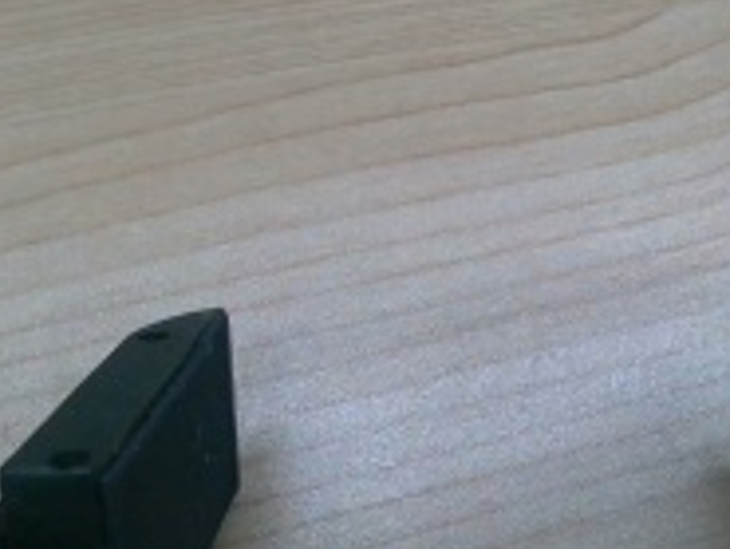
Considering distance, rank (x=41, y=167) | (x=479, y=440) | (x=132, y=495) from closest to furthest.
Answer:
(x=132, y=495), (x=479, y=440), (x=41, y=167)

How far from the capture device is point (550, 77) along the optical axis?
144 millimetres

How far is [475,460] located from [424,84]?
0.065 m

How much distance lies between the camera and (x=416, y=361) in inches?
4.63

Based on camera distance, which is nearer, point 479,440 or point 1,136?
point 479,440

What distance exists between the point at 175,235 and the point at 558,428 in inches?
2.46

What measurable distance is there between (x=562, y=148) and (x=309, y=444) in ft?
0.203

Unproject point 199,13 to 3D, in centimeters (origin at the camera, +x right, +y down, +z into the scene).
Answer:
(-2.9, -4.5, 15.4)

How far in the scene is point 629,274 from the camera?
0.405 feet

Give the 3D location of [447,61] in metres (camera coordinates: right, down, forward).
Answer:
(0.014, -0.036, 0.146)

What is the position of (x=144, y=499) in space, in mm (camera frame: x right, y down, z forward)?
(-18, 18, 70)

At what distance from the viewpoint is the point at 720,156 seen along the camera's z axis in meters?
0.134

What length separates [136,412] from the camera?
73 millimetres

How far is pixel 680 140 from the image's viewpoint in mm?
136

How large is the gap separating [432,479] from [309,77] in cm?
7.2

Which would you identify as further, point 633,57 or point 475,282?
point 633,57

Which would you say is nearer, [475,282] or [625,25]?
[475,282]

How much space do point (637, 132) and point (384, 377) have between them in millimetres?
59

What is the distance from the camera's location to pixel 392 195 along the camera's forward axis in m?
0.132

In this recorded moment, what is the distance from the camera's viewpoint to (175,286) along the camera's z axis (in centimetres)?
12.5

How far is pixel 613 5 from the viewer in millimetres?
152

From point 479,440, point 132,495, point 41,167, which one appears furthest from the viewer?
point 41,167

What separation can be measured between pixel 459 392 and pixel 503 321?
13 mm
